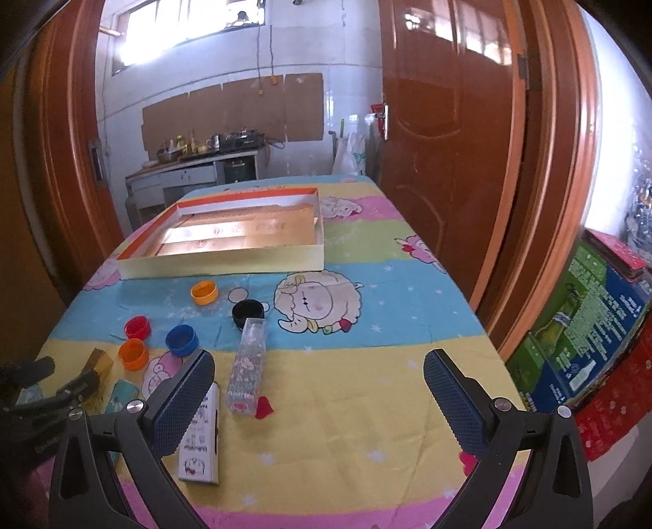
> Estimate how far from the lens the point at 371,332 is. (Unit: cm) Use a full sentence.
The camera sees the point at 371,332 at a depth of 21.4 cm.
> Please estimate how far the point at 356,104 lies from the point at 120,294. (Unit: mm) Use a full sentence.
The 3D distance between the point at 356,104 and the point at 120,294 comes to 2316 mm.
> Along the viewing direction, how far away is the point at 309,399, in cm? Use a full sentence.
From the lens, the point at 309,399 is about 16.4 cm away.
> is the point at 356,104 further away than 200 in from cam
no
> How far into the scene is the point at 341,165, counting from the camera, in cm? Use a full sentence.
From the lens, the point at 341,165 is about 151.8 cm away.
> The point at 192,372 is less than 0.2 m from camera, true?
yes
